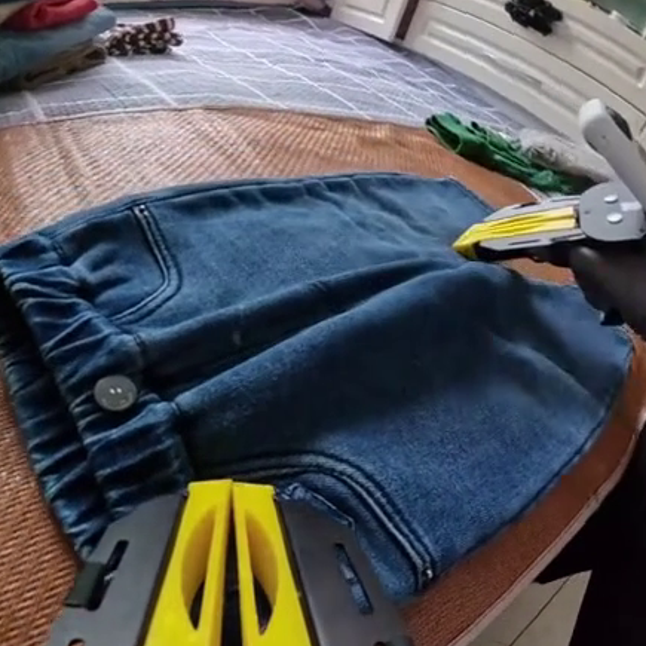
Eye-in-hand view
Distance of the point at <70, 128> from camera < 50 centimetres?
No.

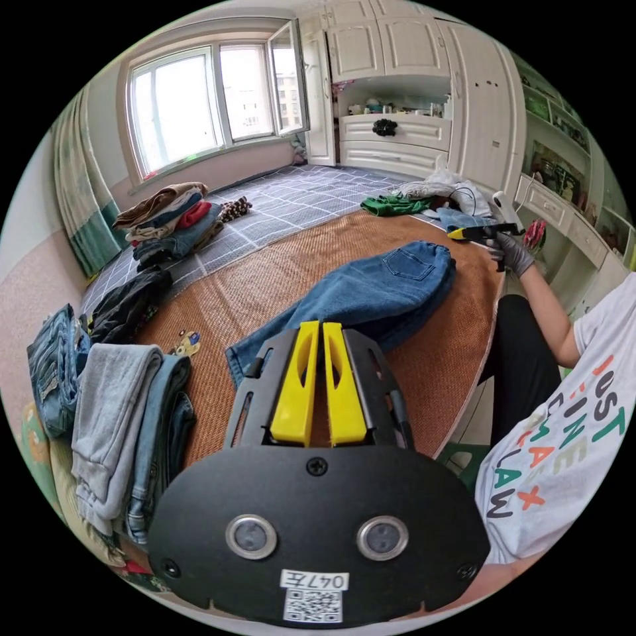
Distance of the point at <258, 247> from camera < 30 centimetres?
No.

